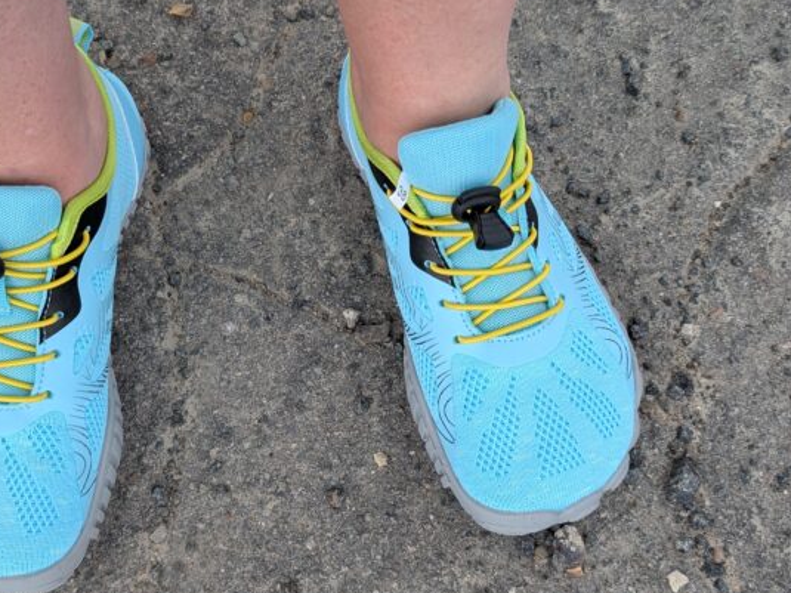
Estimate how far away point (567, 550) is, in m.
0.455
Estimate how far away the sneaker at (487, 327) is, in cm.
46.9
